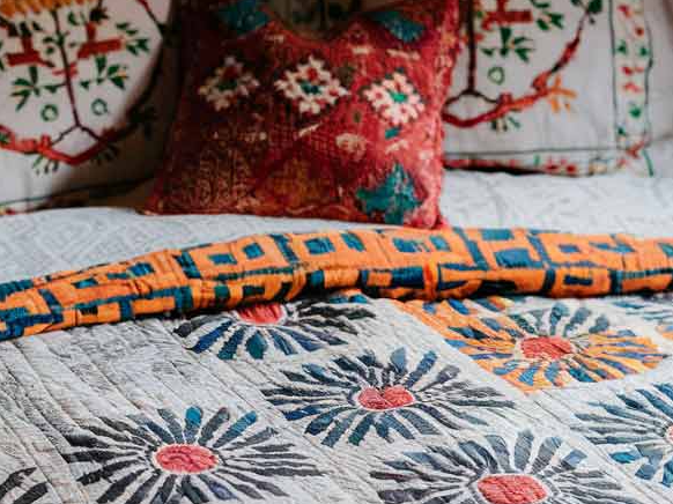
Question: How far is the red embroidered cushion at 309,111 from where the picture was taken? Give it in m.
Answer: 2.722 metres

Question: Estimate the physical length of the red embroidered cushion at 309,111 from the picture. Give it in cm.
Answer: 33.6 centimetres

